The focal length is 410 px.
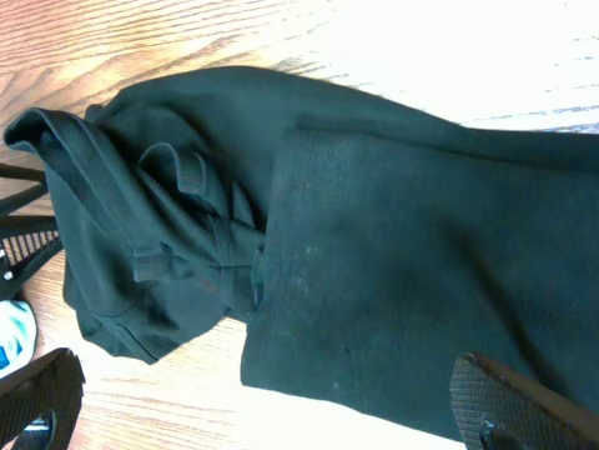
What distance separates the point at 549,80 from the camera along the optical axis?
19.9cm

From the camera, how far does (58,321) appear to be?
40.6cm

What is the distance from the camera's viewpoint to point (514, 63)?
0.667 ft

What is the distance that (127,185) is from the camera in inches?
8.86

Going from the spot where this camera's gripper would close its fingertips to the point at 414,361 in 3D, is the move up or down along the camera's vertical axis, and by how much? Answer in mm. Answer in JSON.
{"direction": "down", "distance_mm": 39}

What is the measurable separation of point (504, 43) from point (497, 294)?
0.405 feet

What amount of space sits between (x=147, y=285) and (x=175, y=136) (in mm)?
112

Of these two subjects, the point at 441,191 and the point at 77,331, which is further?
the point at 77,331

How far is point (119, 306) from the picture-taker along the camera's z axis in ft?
0.915

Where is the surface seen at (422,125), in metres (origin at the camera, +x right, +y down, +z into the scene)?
(0.065, -0.053, 0.220)

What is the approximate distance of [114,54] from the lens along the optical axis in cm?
30.0

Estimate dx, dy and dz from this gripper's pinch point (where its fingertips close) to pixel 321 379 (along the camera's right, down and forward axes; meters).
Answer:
(0.021, 0.057, 0.148)

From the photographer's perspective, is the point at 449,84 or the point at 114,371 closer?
the point at 449,84

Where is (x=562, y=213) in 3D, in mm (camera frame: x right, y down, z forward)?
(123, -6, 200)

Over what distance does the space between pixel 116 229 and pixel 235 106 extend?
10.6cm

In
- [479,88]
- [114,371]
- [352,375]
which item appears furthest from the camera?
[114,371]

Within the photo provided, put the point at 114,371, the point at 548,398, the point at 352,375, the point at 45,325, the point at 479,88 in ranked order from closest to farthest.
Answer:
1. the point at 548,398
2. the point at 479,88
3. the point at 352,375
4. the point at 114,371
5. the point at 45,325

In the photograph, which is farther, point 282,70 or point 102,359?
point 102,359

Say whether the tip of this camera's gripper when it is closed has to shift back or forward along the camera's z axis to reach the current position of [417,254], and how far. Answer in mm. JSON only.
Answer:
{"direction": "forward", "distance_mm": 127}

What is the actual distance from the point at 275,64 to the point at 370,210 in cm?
10.9

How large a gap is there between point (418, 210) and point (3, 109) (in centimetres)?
39.7

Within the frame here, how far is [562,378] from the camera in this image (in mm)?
206

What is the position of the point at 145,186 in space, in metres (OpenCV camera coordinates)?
(-0.091, -0.022, 0.232)

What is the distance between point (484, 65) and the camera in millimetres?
208

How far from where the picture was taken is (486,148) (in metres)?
0.213

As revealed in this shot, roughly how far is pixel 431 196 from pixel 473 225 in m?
0.025

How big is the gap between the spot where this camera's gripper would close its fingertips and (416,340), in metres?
0.147
